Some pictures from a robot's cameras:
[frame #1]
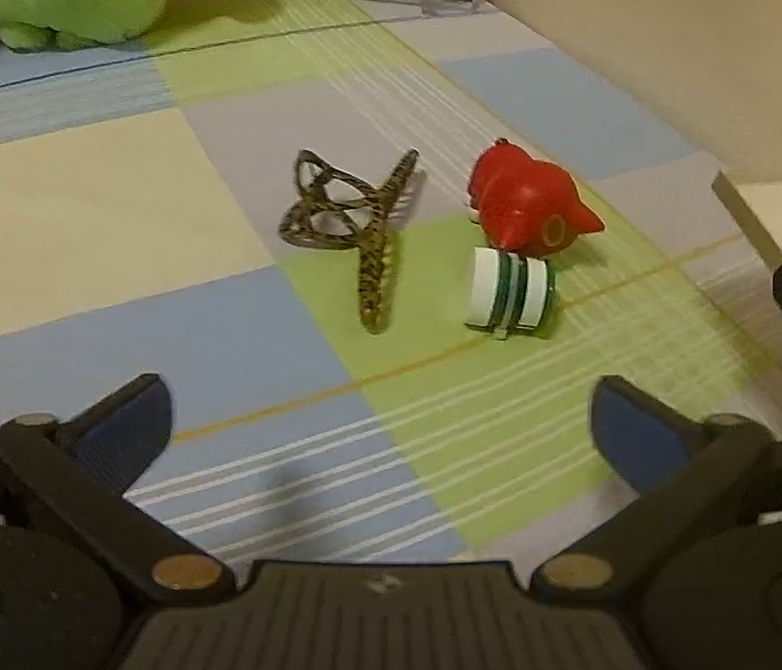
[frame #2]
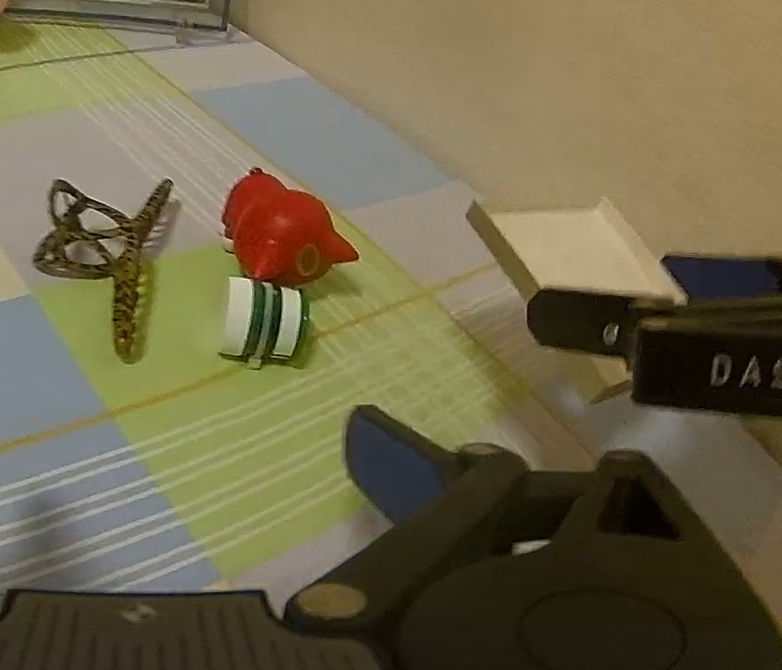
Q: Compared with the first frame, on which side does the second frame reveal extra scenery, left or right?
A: Right
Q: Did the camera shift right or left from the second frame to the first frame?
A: Left
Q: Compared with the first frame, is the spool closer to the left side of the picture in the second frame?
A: Yes
